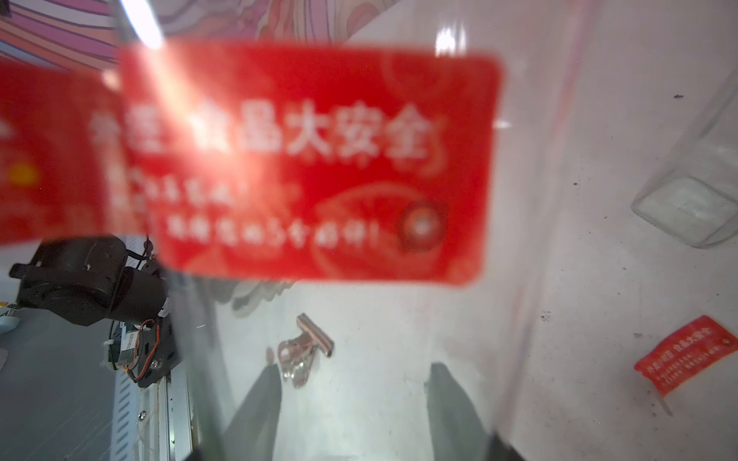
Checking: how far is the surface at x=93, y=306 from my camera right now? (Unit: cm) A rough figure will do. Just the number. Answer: 28
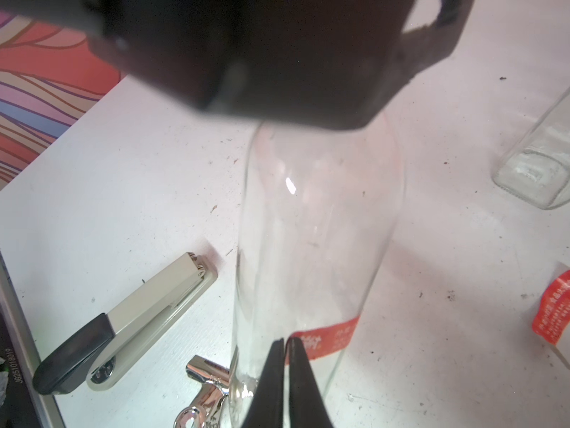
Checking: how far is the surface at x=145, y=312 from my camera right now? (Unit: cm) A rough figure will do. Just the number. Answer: 21
